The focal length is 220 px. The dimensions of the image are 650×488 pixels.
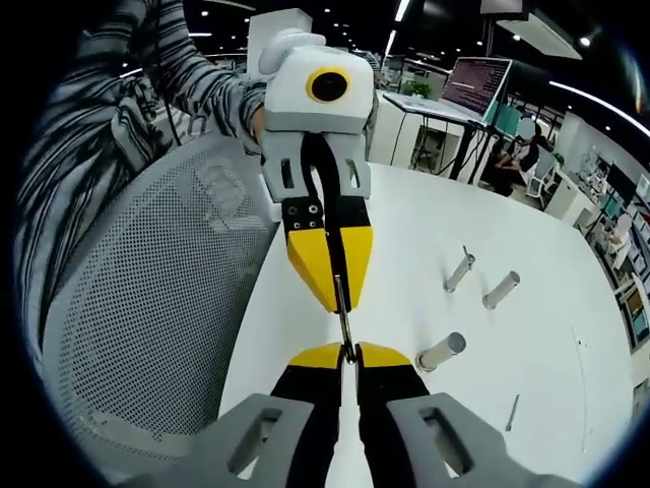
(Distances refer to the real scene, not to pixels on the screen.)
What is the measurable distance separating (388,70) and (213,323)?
4442mm

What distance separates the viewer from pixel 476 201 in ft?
1.468

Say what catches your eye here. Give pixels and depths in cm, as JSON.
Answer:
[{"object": "held cotter pin", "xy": [343, 304], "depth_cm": 11.5}]

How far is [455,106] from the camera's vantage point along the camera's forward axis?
53.6 centimetres

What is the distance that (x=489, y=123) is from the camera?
1181mm

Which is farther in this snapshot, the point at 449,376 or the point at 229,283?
the point at 229,283

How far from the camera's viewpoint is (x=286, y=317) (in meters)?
0.221

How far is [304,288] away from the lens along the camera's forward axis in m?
0.250

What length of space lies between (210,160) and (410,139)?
1892mm

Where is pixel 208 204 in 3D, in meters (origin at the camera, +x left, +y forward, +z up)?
(0.157, 0.222, 0.053)

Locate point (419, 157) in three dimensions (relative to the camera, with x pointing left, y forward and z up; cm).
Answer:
(-90.9, 214.2, 102.3)

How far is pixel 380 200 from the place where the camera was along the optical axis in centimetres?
39.3

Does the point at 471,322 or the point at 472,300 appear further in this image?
the point at 472,300

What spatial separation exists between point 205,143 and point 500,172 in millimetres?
2348

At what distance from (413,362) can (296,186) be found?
0.202 meters

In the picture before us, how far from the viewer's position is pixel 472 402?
15.6cm

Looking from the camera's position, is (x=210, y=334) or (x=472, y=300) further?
(x=472, y=300)

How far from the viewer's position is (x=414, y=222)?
0.357 metres
